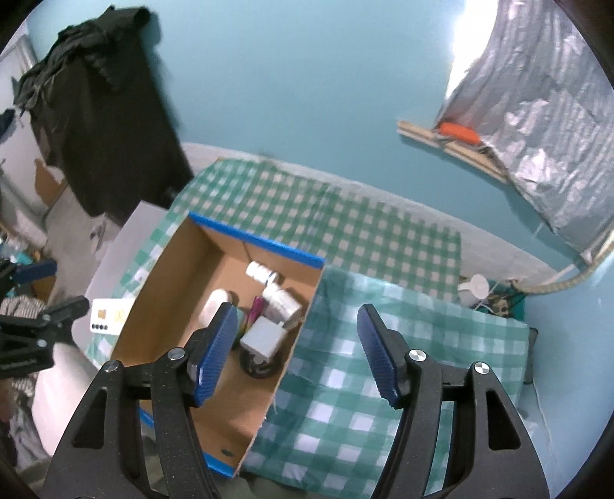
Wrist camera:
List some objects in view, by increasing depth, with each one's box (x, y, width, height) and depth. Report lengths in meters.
- white plastic bottle: [262, 283, 40, 44]; 0.329 m
- purple tube: [244, 296, 22, 37]; 0.346 m
- white plastic bottle: [246, 261, 33, 25]; 0.384 m
- cardboard box: [112, 214, 212, 262]; 0.424 m
- orange object: [438, 122, 43, 23]; 0.531 m

